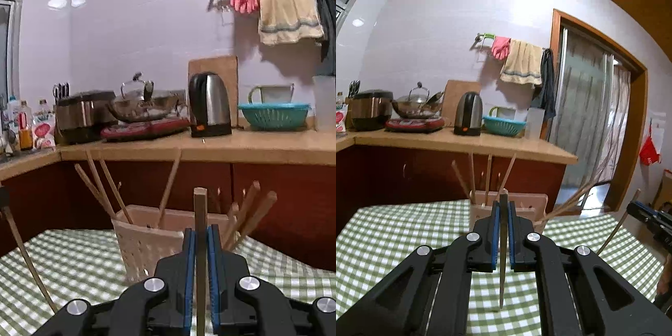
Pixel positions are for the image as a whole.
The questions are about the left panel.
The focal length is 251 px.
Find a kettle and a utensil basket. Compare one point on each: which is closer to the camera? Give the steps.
Kettle: pixel (210, 110), depth ≈ 82.6 cm
Utensil basket: pixel (154, 245), depth ≈ 33.5 cm
Compare the depths: 33.5 < 82.6
Closer: utensil basket
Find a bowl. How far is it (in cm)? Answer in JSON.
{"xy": [274, 117], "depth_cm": 86.8}
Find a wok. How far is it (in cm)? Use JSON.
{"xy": [146, 106], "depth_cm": 94.3}
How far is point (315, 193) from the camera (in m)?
0.610
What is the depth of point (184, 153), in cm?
70.2
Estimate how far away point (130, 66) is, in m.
1.342
